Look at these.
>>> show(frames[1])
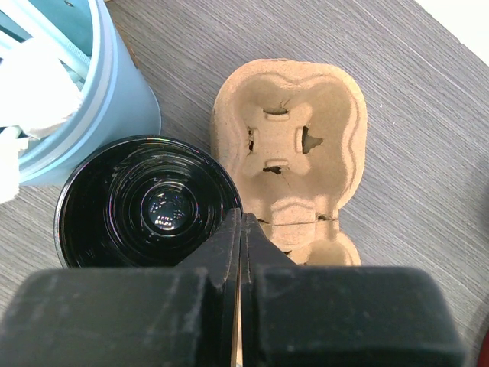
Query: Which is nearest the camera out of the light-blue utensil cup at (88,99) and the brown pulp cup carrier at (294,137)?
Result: the light-blue utensil cup
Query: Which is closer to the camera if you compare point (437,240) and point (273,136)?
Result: point (273,136)
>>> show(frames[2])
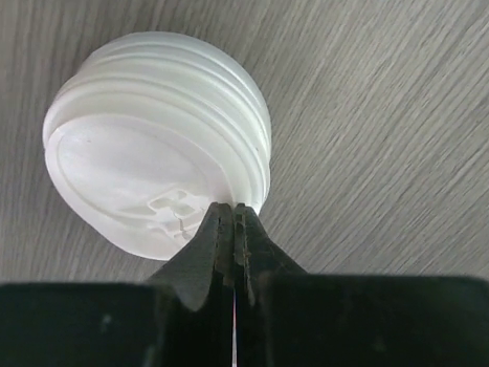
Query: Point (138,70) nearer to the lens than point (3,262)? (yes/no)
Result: yes
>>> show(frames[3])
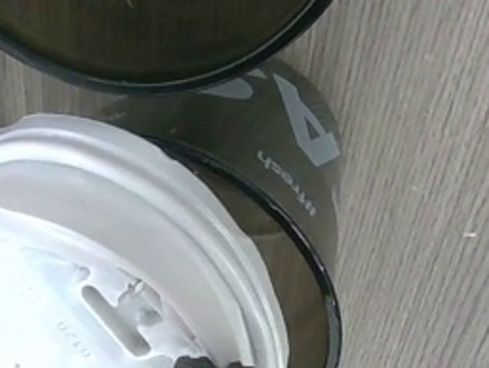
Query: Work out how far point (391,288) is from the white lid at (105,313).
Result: 132mm
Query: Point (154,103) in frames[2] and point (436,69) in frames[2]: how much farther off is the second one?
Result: 25mm
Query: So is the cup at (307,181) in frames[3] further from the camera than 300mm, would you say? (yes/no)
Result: no
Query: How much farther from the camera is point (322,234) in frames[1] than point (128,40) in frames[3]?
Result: 79mm
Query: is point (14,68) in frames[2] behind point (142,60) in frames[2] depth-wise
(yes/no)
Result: yes
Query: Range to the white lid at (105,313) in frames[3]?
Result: 154mm
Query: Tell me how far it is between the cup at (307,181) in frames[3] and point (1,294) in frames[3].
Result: 74mm
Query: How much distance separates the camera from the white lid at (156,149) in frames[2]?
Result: 138mm
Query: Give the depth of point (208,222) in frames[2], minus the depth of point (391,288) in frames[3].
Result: -138mm
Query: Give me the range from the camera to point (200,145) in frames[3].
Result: 158mm
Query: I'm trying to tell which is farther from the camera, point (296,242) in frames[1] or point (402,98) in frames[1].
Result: point (402,98) in frames[1]
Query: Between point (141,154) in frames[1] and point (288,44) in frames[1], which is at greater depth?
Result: point (288,44) in frames[1]
